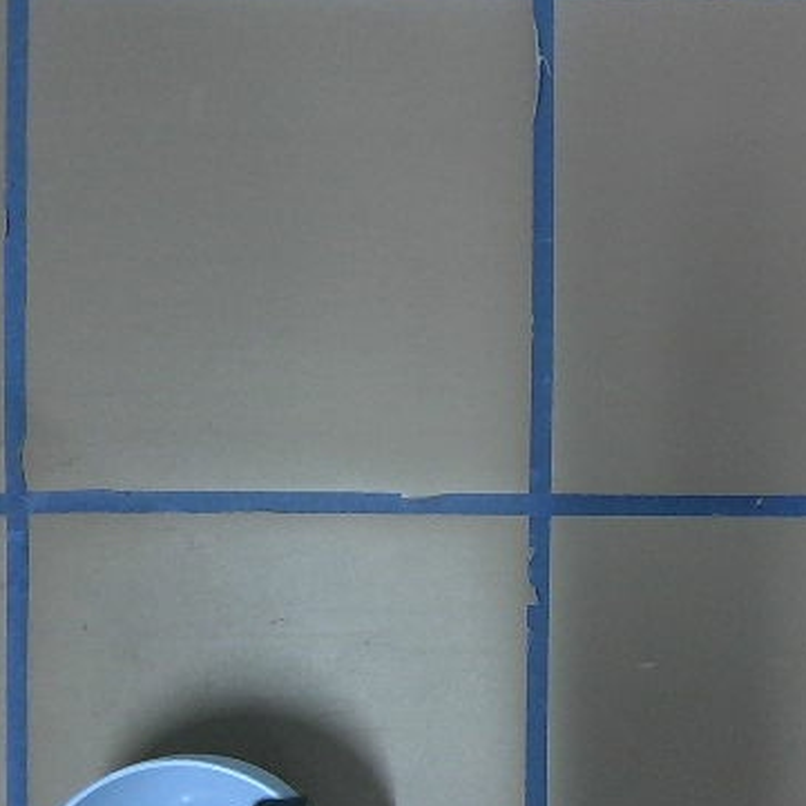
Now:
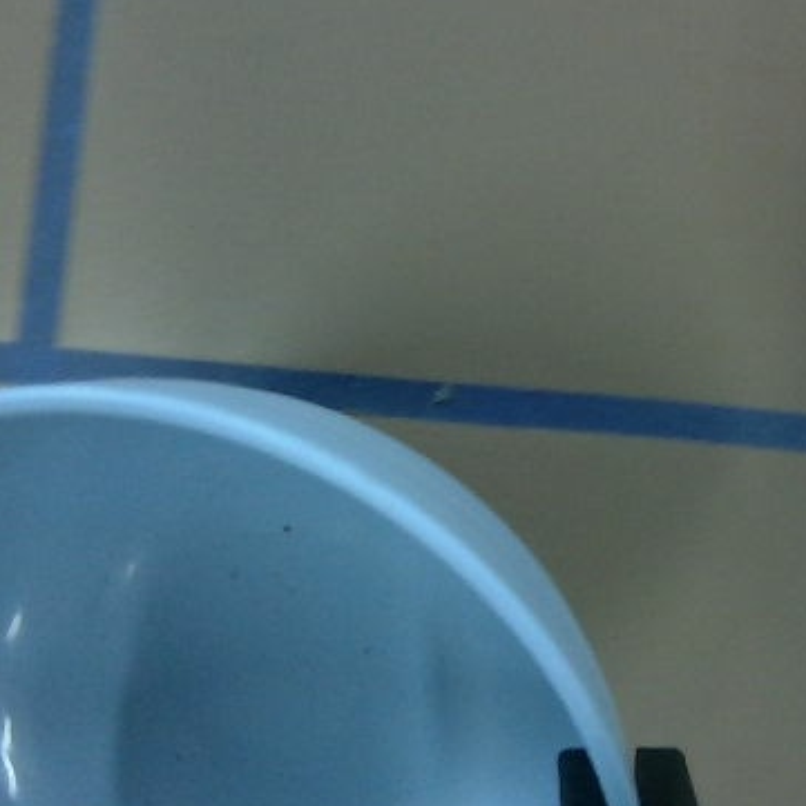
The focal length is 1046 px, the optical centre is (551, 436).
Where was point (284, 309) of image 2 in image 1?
[666, 461]
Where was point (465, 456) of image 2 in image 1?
[771, 535]
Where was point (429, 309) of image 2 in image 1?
[746, 454]
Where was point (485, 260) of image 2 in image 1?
[775, 424]
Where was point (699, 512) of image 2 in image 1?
out of view
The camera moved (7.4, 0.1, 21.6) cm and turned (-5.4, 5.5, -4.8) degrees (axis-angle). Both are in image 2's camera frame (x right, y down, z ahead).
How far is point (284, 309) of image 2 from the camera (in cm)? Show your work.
In image 1: (666, 461)
Lens distortion: small
Corrected for the turn = (666, 461) rotated by (5.4, -5.5, 4.8) degrees = (567, 368)
Disparity in x = 567 - 284 = 283 px
Pixels from centre = 567 - 551 = 16 px
Depth = (focal length * move right - pixels from centre * move ahead) / disparity = (1046 * 7.4 - 16 * 21.6) / 283 = (7740.4 - 345.6) / 283 = 7394.8 / 283 = 26.1 cm
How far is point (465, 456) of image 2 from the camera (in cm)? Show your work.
In image 1: (771, 535)
Lens distortion: small
Corrected for the turn = (771, 535) rotated by (5.4, -5.5, 4.8) degrees = (662, 449)
Disparity in x = 662 - 465 = 197 px
Pixels from centre = 662 - 551 = 111 px
Depth = (focal length * move right - pixels from centre * move ahead) / disparity = (1046 * 7.4 - 111 * 21.6) / 197 = (7740.4 - 2397.6) / 197 = 5342.8 / 197 = 27.1 cm
